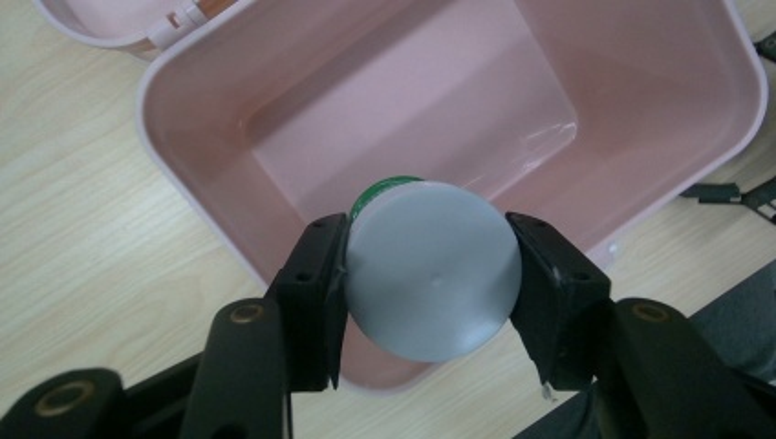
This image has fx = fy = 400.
> What's the depth of the small bottle in this frame? A rough figure will do.
87 millimeters
> The small bottle: how wide? A rough figure will do.
40 millimeters
